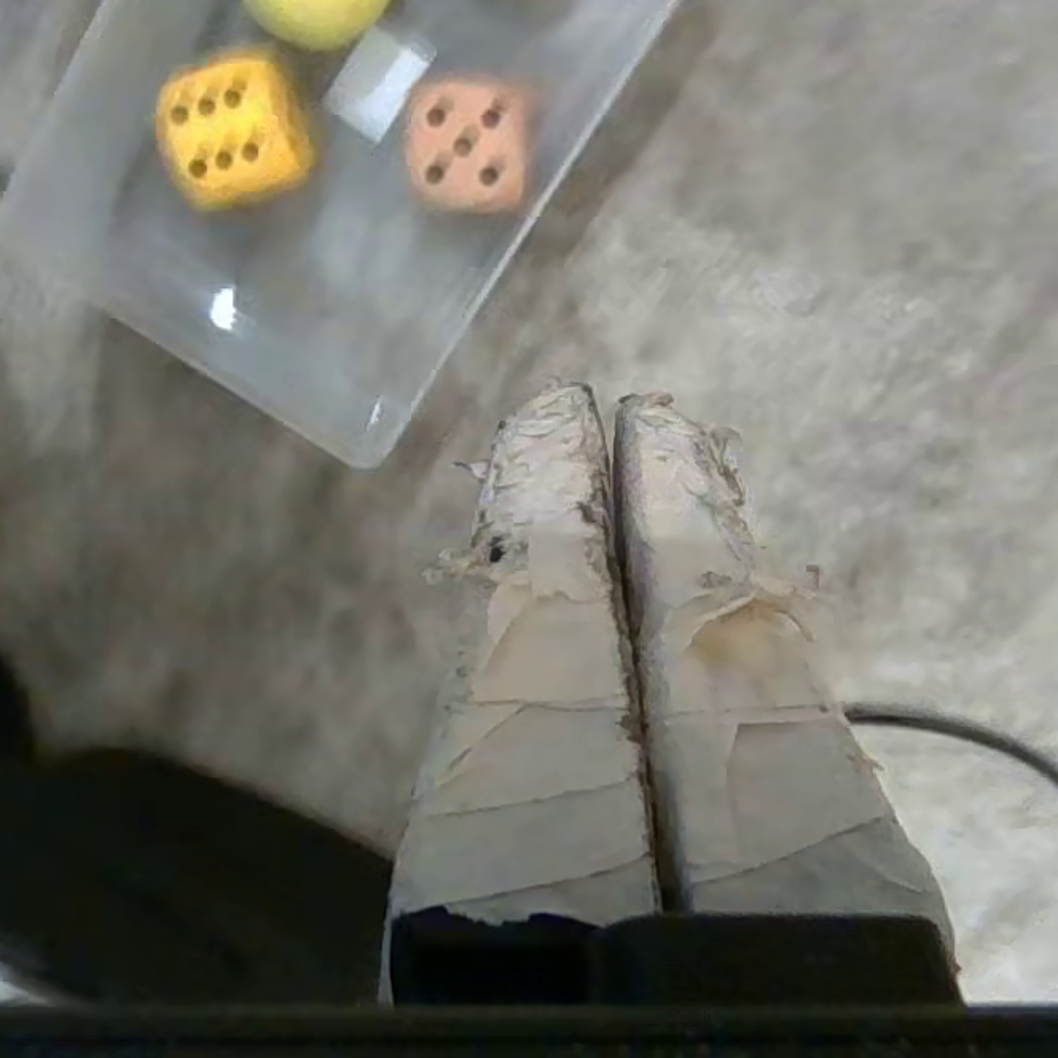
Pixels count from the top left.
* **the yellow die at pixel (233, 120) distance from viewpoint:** 40.6cm
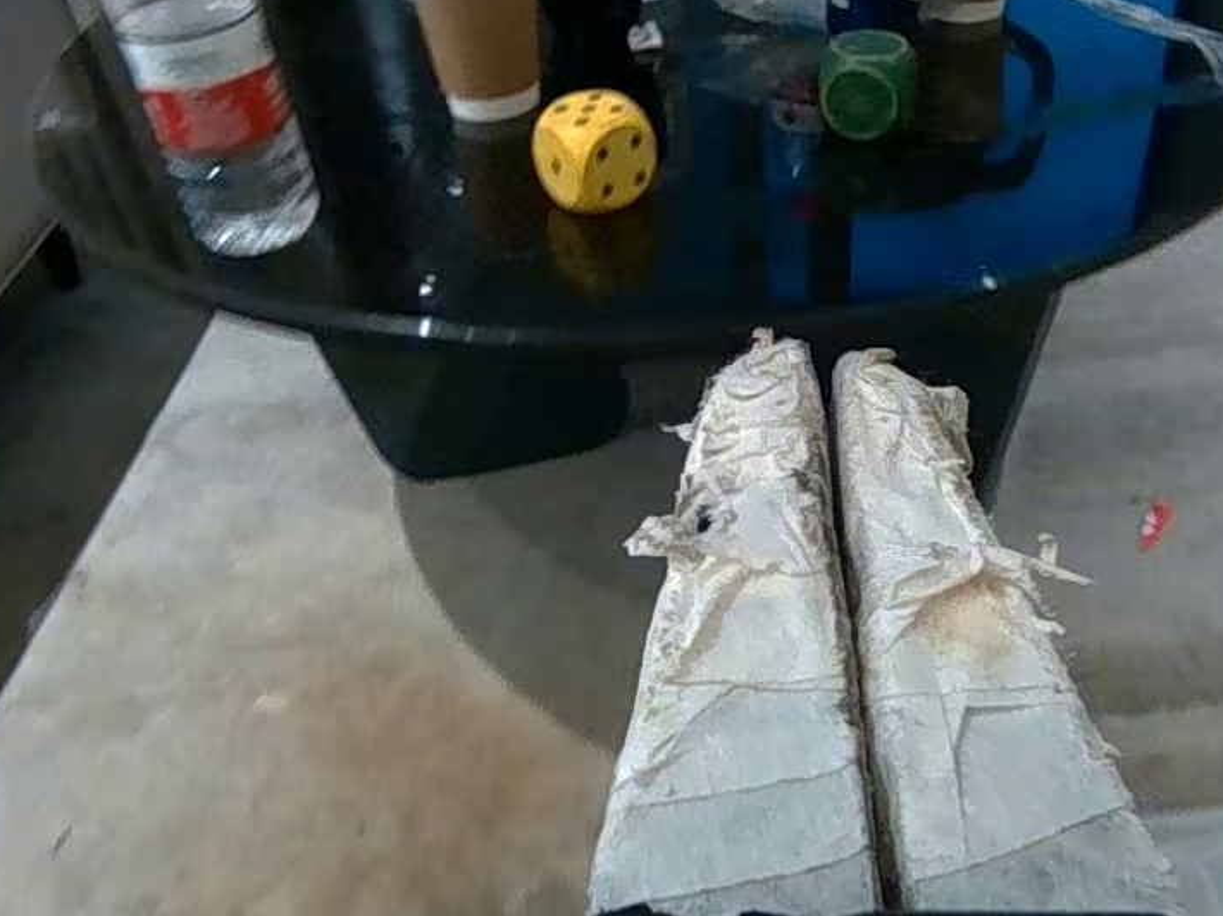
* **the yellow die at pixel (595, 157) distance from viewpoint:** 58.2cm
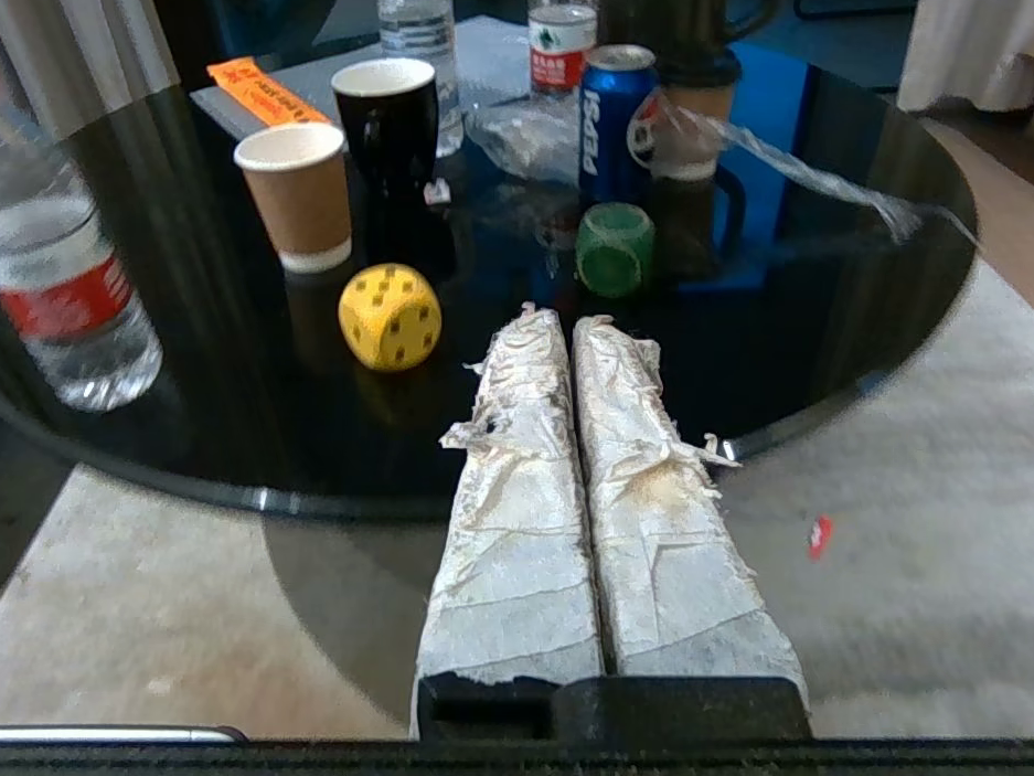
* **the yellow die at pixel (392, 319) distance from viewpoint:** 43.9cm
